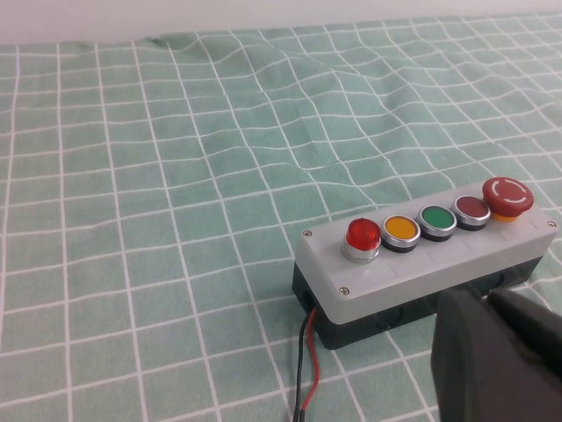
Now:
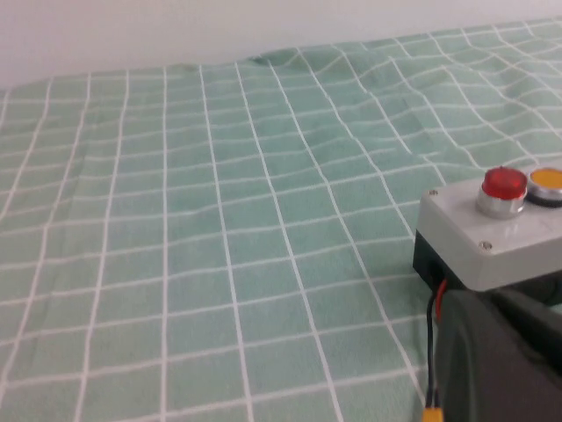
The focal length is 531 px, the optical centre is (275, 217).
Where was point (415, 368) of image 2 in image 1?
[287, 389]
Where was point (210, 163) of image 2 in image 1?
[108, 169]
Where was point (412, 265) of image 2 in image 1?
[291, 287]
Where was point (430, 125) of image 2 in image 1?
[317, 137]
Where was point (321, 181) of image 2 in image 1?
[216, 196]
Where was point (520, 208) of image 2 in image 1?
[375, 254]
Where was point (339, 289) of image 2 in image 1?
[228, 312]
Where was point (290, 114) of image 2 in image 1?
[188, 113]
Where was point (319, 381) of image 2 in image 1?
[207, 405]
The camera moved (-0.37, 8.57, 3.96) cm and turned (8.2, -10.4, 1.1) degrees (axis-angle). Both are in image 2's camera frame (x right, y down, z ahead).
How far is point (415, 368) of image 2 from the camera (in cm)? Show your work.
Match in image 1: (287, 389)
Lens distortion: small
With the camera's turn undone = (287, 389) rotated by (-8.2, 10.4, -1.1) degrees = (393, 482)
Disparity in y = 482 - 368 = 114 px
Pixels from centre = 482 - 217 = 265 px
Depth = (focal length · move down - pixels from centre · move ahead) / disparity = (531 · 8.57 - 265 · 3.96) / 114 = (4550.67 - 1049.4) / 114 = 3501.27 / 114 = 30.7 cm
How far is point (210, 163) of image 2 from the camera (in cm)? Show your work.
Match in image 1: (108, 169)
Lens distortion: small
With the camera's turn undone = (108, 169) rotated by (-8.2, 10.4, -1.1) degrees = (210, 248)
Disparity in y = 248 - 163 = 85 px
Pixels from centre = 248 - 217 = 31 px
Depth = (focal length · move down - pixels from centre · move ahead) / disparity = (531 · 8.57 - 31 · 3.96) / 85 = (4550.67 - 122.76) / 85 = 4427.91 / 85 = 52.1 cm
